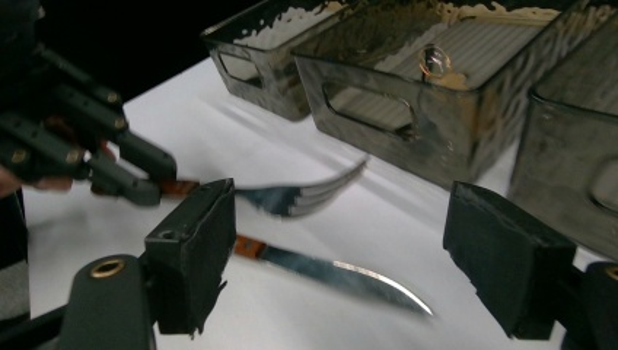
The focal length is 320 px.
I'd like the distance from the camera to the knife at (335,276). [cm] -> Roughly 18.6 cm.
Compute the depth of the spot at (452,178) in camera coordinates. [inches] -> Roughly 7.8 in.
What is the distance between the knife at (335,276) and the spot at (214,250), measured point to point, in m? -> Roughly 0.124 m.
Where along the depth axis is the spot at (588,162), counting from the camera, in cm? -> Roughly 13.2 cm.
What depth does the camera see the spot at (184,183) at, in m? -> Roughly 0.185 m.
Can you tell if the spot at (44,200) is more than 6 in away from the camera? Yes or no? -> Yes.
